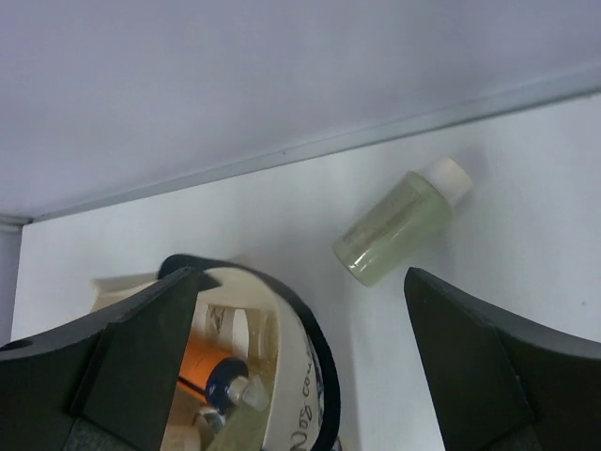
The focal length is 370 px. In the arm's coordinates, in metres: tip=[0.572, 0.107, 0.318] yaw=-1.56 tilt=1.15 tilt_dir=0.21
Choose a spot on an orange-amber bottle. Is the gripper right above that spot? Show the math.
Orange-amber bottle: at (202, 362)
Where the gripper would land: (414, 302)
Offset right in the image ≈ -0.215 m
Offset up in the image ≈ -0.062 m
Image right, in the arm's axes = (cos(yaw), sin(yaw)) = (cos(-1.56), sin(-1.56)) = (0.011, -1.000)
Image up, in the arm's axes = (-sin(yaw), cos(yaw)) = (1.000, 0.011)
Move = offset right × image right + offset up × image up = -0.215 × (0.011, -1.000) + (-0.062) × (1.000, 0.011) = (-0.064, 0.214) m
Goal = tip + move = (0.572, 0.107) + (-0.064, 0.214) = (0.508, 0.321) m
Length of the move = √((-0.064)² + 0.214²) = 0.223 m
Lined up (within 0.02 m)? 0.223 ≥ 0.02, so no
